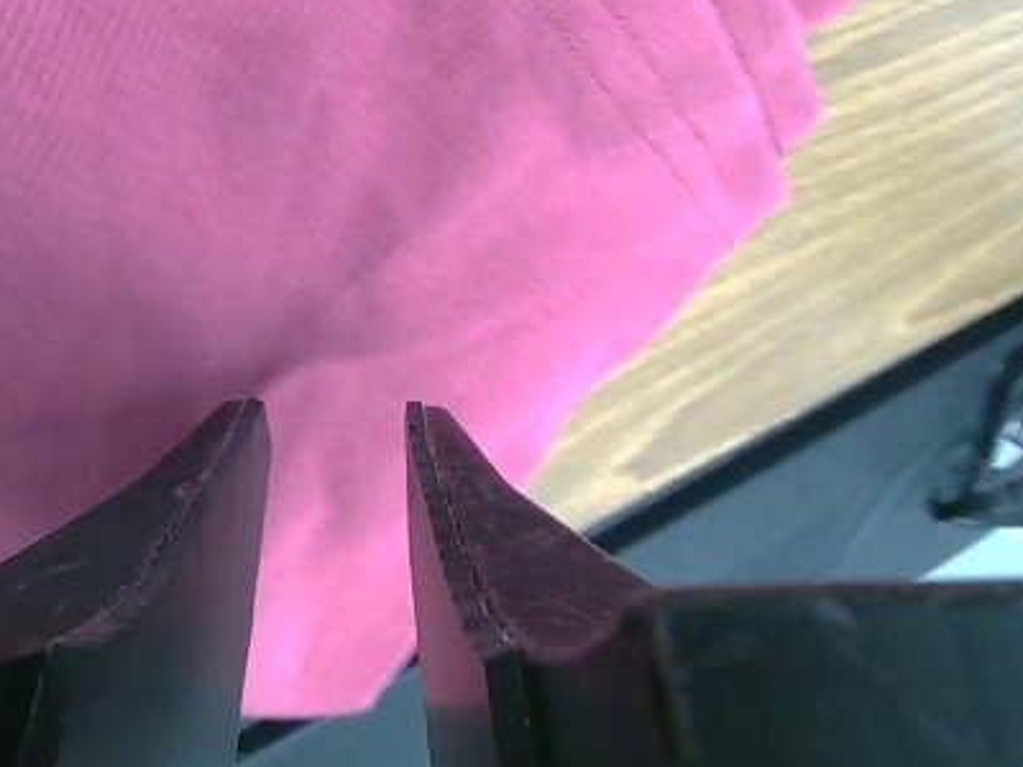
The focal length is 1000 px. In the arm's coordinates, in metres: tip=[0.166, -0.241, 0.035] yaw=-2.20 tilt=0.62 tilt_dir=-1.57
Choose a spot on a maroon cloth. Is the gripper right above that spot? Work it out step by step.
Maroon cloth: pixel (60, 70)
Going straight down, the gripper lands at: (299, 385)
Gap right in the picture ~ -0.030 m
Gap up in the picture ~ 0.057 m
Picture right, in the arm's axes = (cos(yaw), sin(yaw)) = (cos(-2.20), sin(-2.20)) = (-0.589, -0.808)
Picture up, in the arm's axes = (-sin(yaw), cos(yaw)) = (0.808, -0.589)
Move = gap right * picture right + gap up * picture up = -0.030 * (-0.589, -0.808) + 0.057 * (0.808, -0.589) = (0.064, -0.009) m
New position = tip + move = (0.166, -0.241) + (0.064, -0.009) = (0.230, -0.250) m
Length of the move = sqrt(0.064**2 + (-0.009)**2) = 0.065 m
Lined up (within 0.02 m)? 0.065 >= 0.02, so no
